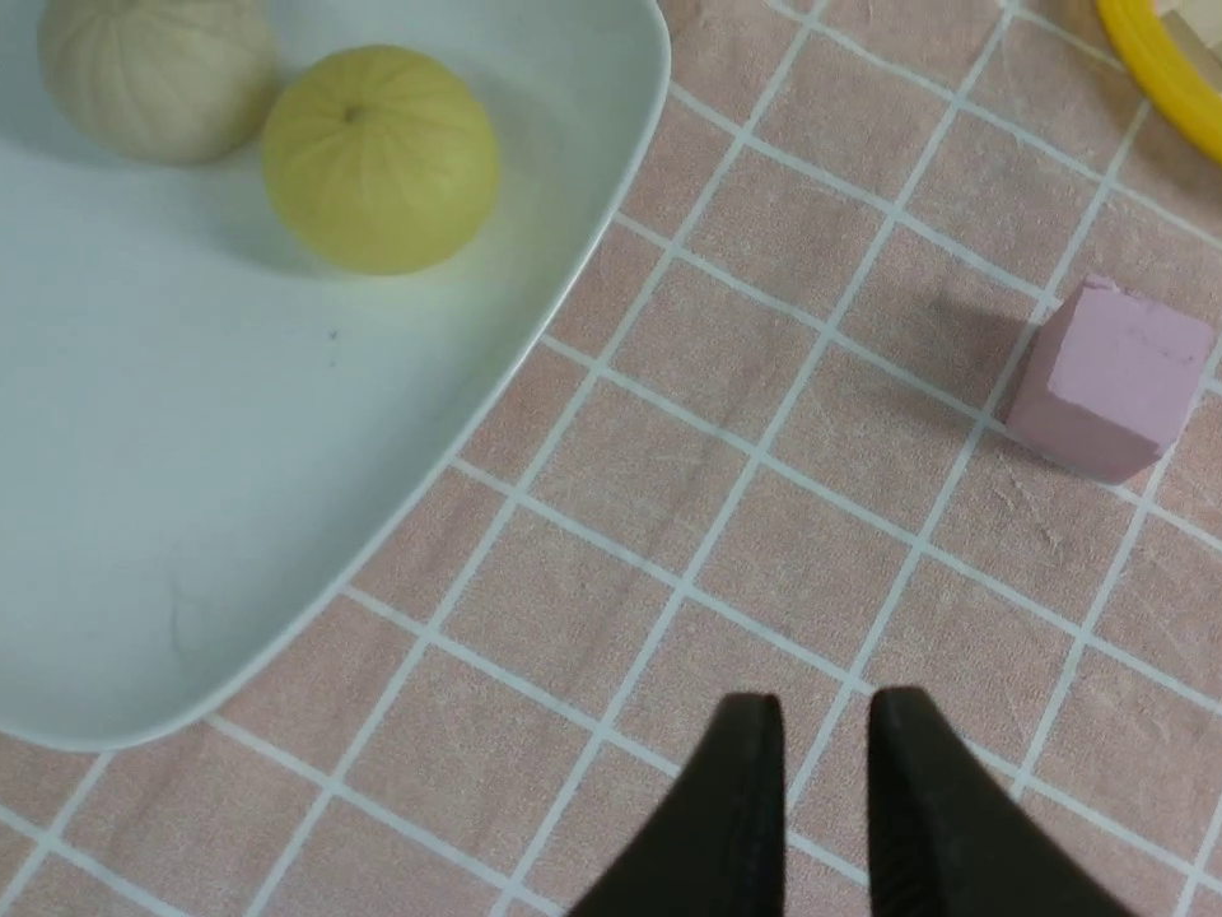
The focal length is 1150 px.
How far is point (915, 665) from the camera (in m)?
0.297
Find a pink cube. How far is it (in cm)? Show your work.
Location: (1120, 354)
Endpoints: (1072, 467), (1145, 301)
Size in pixels = √((1145 − 1072)² + (467 − 301)²) = 181 px
Actual size ≈ 4.7 cm
Distance from the camera = focal length × actual size / size in pixels = 1150 × 4.7 / 181 = 29.9 cm
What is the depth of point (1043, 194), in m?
0.336
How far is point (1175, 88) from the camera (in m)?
0.336
